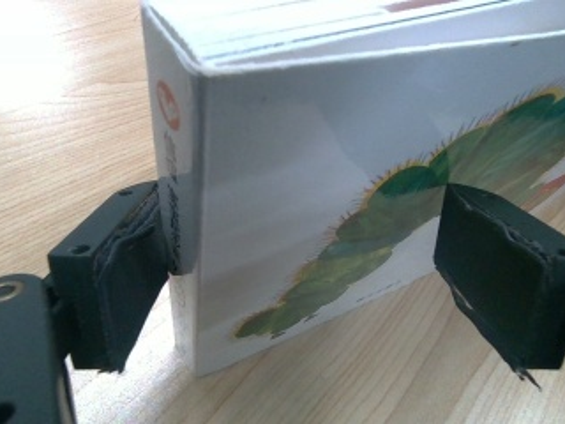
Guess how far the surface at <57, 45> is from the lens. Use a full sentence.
The surface at <57, 45> appears at a camera distance of 237 mm.
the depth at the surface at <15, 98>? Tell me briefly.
The camera depth at the surface at <15, 98> is 204 mm.
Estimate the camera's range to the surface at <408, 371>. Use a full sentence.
The distance between the lens and the surface at <408, 371> is 157 mm.
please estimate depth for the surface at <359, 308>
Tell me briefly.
The camera depth at the surface at <359, 308> is 170 mm.
